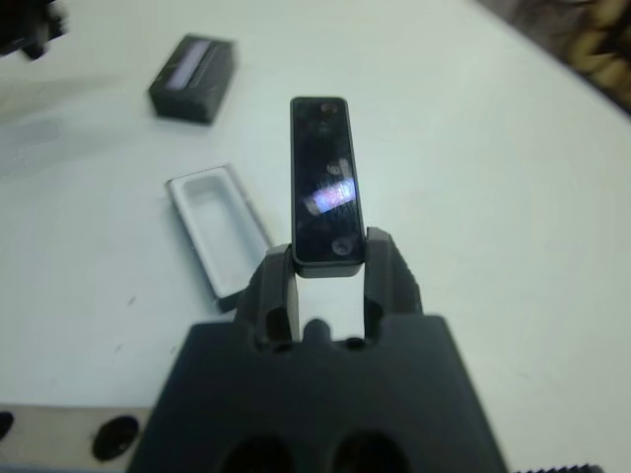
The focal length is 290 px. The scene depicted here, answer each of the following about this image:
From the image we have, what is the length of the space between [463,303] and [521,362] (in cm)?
5.2

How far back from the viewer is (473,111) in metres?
0.345

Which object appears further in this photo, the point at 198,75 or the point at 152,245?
the point at 198,75

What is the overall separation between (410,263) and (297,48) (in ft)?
1.003

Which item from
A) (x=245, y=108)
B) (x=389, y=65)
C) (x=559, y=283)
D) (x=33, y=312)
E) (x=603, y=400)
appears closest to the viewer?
(x=33, y=312)

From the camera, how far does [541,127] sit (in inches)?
13.72

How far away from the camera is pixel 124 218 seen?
0.684 feet

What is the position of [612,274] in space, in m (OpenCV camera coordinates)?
(0.253, 0.019, 0.252)

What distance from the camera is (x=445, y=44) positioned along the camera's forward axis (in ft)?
1.369

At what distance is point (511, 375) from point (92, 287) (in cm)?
27.7

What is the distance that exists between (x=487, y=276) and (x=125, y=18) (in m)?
0.480

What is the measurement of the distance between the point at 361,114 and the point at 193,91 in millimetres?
163

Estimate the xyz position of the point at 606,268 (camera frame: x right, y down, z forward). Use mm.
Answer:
(249, 14, 255)

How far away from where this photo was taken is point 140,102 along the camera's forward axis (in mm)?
268

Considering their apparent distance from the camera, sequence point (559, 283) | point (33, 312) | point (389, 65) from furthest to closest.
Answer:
point (389, 65)
point (559, 283)
point (33, 312)

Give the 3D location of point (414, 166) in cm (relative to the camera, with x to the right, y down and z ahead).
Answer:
(8.6, -8.4, 28.4)

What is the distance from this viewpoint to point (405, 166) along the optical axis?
282 mm

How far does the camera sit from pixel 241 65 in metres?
0.321

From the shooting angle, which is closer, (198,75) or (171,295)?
(171,295)

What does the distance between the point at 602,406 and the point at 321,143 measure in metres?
0.253

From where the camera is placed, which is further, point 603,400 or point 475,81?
point 475,81

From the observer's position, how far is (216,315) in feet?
0.608

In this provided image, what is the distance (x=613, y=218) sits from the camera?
28.9 centimetres
